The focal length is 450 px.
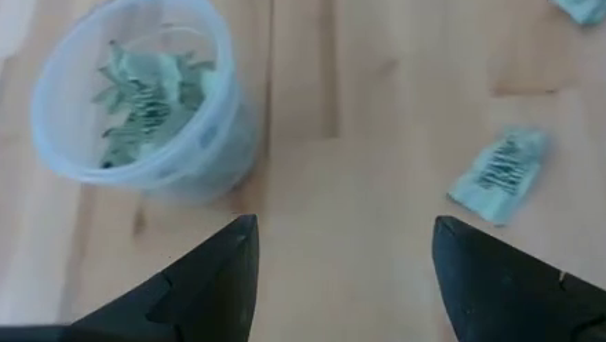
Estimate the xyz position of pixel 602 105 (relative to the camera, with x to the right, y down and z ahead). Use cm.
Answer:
(15.7, -3.4, 22.9)

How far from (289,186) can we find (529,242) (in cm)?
12.8

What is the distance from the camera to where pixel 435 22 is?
0.27 metres

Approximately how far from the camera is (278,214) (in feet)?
0.84

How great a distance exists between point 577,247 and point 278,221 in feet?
0.49

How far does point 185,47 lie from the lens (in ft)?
0.76

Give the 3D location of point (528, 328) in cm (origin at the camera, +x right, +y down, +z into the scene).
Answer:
(3.5, 2.4, 6.9)

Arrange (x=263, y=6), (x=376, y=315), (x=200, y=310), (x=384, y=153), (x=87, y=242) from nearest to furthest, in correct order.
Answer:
1. (x=200, y=310)
2. (x=376, y=315)
3. (x=384, y=153)
4. (x=87, y=242)
5. (x=263, y=6)

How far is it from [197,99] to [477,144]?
0.15 metres

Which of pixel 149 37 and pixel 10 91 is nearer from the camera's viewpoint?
pixel 149 37

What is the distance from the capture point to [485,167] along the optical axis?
230 millimetres

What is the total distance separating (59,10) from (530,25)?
361mm

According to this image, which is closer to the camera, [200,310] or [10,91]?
[200,310]

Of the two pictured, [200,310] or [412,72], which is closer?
[200,310]

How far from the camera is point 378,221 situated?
0.784ft

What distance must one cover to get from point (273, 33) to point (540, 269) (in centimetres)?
25.9

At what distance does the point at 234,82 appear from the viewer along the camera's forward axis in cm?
21.7

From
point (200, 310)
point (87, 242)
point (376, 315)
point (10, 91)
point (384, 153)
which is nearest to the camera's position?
point (200, 310)

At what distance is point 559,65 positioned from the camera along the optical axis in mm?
243

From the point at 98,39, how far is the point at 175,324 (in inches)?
8.50

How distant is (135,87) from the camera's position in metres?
0.21

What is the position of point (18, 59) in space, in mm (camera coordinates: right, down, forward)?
(-233, -91, 361)

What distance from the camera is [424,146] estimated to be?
0.810 feet
